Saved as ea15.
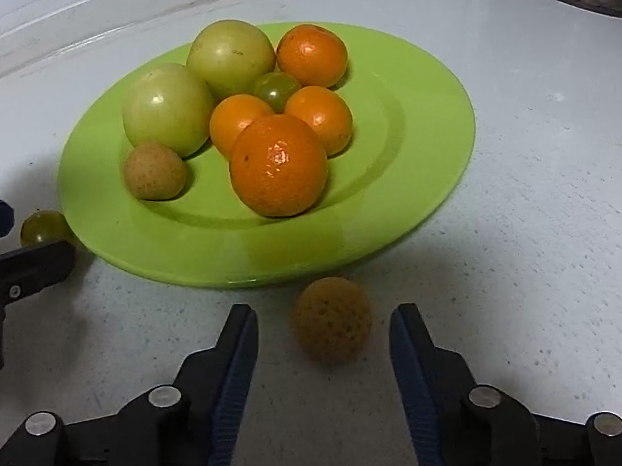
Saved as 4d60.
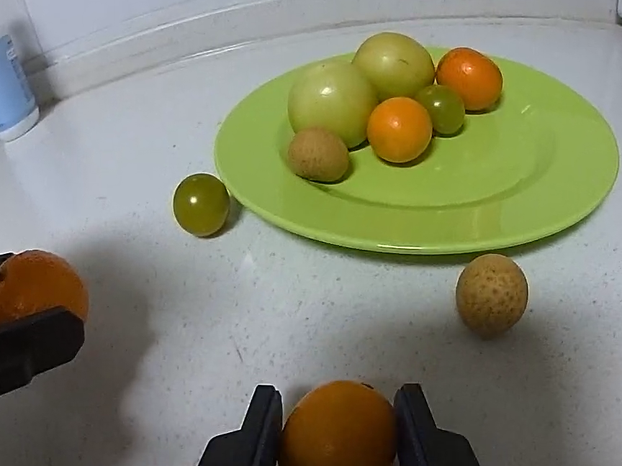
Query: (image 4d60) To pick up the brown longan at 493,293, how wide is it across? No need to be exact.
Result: About 3 cm.
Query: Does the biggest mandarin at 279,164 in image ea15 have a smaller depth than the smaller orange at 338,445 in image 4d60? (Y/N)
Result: N.
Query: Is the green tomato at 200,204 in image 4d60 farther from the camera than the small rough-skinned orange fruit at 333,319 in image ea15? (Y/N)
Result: Y.
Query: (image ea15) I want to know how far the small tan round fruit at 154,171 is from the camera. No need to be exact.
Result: About 18 cm.
